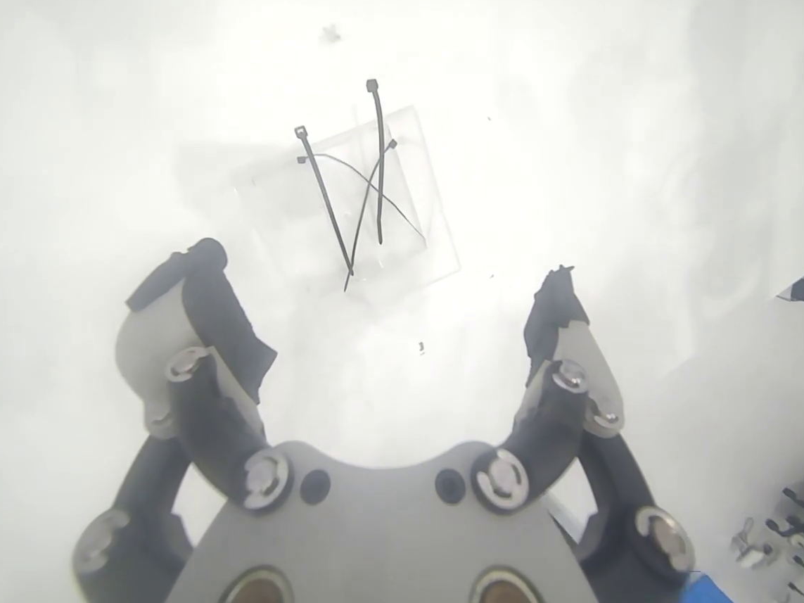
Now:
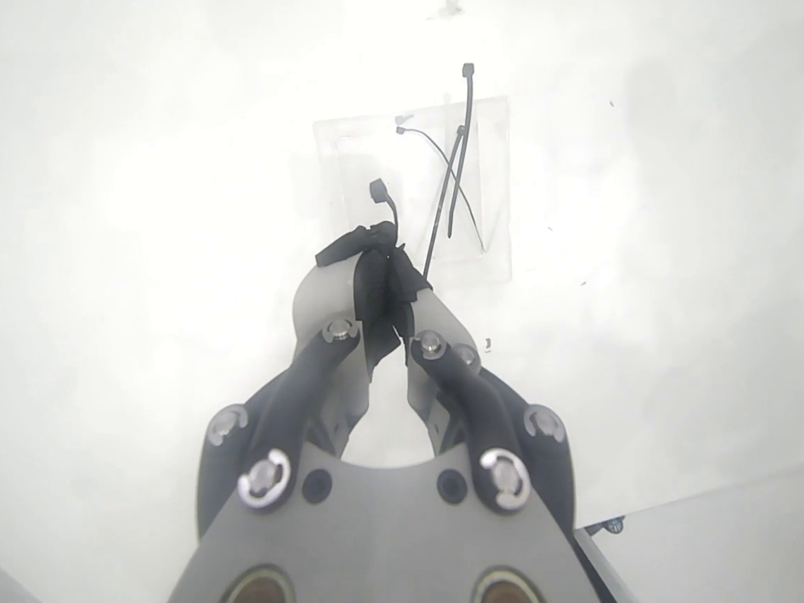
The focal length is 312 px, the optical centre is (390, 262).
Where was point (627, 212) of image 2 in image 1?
[530, 198]
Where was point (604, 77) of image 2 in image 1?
[494, 81]
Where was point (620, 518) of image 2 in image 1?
hidden
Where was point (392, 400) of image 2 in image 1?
[356, 410]
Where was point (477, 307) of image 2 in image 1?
[419, 305]
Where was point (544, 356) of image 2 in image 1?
[483, 334]
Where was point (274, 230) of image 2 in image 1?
hidden
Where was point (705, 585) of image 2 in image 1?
hidden
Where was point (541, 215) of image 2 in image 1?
[461, 212]
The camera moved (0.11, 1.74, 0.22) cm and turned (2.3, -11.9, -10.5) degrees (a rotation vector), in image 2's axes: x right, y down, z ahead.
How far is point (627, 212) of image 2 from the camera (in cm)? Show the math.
In image 1: (530, 198)
Lens distortion: small
Without the rotation = (530, 198) rotated by (-2.3, 11.9, 10.5) degrees = (626, 240)
Disparity in y = 240 - 212 = 28 px
Pixels from centre = 240 - 262 = -22 px
Depth = (focal length · move down - pixels from centre · move ahead) / disparity = (312 · 1.74 - (-22) · 0.22) / 28 = (542.88 - (-4.84)) / 28 = 547.72 / 28 = 19.6 cm
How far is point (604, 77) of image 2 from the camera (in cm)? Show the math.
In image 1: (494, 81)
Lens distortion: small
Without the rotation = (494, 81) rotated by (-2.3, 11.9, 10.5) degrees = (603, 109)
Disparity in y = 109 - 77 = 32 px
Pixels from centre = 109 - 262 = -153 px
Depth = (focal length · move down - pixels from centre · move ahead) / disparity = (312 · 1.74 - (-153) · 0.22) / 32 = (542.88 - (-33.66)) / 32 = 576.54 / 32 = 18.0 cm
